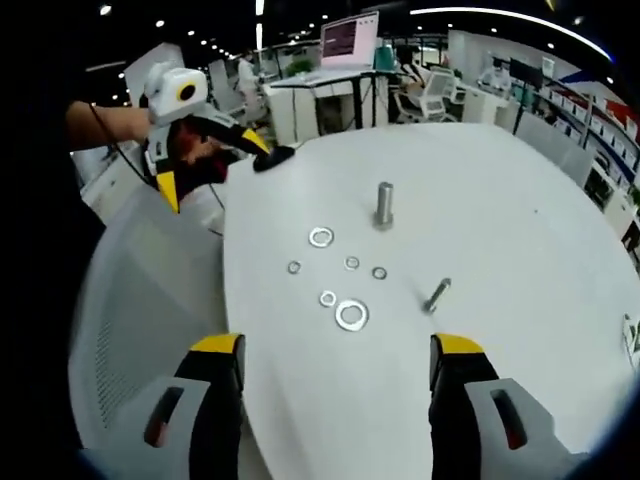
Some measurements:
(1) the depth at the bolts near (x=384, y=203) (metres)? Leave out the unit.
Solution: 0.259
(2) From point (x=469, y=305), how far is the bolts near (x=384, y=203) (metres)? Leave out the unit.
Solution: 0.165
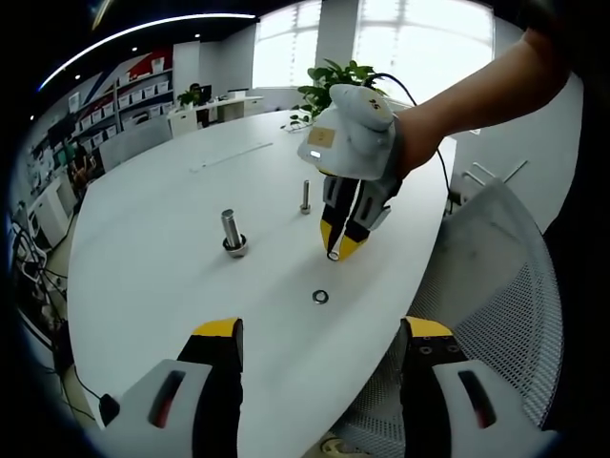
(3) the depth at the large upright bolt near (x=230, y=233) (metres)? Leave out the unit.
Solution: 0.240
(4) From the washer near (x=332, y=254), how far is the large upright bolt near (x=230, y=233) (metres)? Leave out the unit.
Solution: 0.139
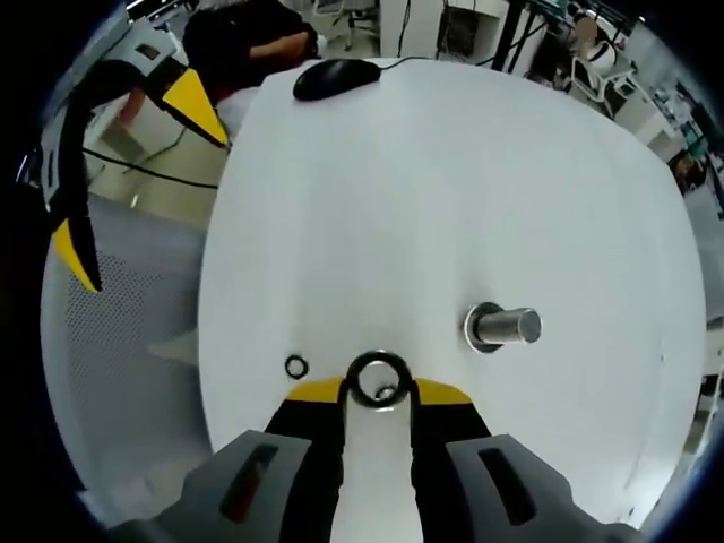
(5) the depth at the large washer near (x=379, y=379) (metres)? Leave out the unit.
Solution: 0.156
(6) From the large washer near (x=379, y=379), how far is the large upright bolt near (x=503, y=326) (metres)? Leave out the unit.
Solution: 0.090
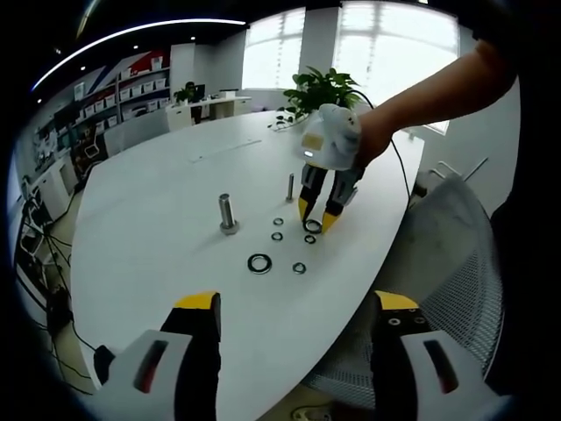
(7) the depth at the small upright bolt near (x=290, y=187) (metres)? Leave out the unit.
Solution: 0.360
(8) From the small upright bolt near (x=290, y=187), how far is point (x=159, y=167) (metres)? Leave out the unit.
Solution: 0.452
